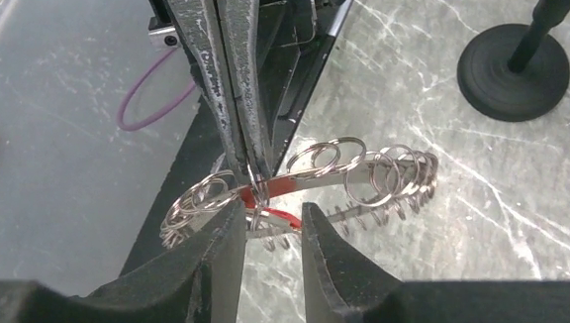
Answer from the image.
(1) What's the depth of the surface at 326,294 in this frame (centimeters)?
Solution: 7.2 cm
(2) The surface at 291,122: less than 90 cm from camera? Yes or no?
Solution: yes
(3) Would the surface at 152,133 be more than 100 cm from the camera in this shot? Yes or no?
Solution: no
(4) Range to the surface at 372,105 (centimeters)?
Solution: 48.4 cm
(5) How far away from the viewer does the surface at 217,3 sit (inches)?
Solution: 5.8 in
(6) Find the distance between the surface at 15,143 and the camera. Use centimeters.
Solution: 56.7 cm
